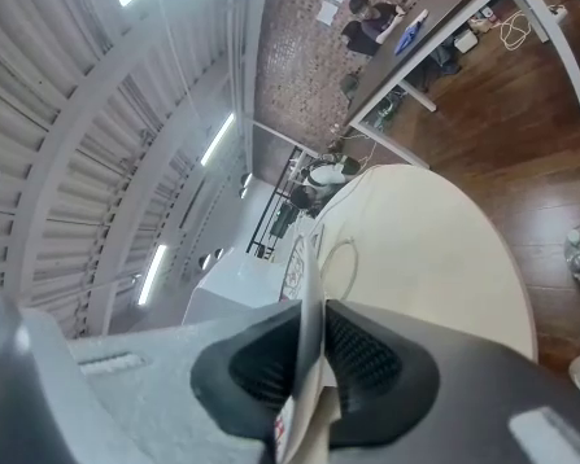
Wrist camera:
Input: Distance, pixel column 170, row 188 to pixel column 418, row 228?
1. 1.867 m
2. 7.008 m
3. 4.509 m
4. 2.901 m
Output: 3. 4.509 m
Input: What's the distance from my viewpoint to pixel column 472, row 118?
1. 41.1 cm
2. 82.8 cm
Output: 2. 82.8 cm
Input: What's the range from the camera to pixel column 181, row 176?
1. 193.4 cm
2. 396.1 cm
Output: 2. 396.1 cm
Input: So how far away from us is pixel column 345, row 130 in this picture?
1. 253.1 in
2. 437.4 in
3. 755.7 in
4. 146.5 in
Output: 4. 146.5 in
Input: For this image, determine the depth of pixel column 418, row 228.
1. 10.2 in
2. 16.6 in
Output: 1. 10.2 in
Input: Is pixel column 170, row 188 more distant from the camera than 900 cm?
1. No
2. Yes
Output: 1. No
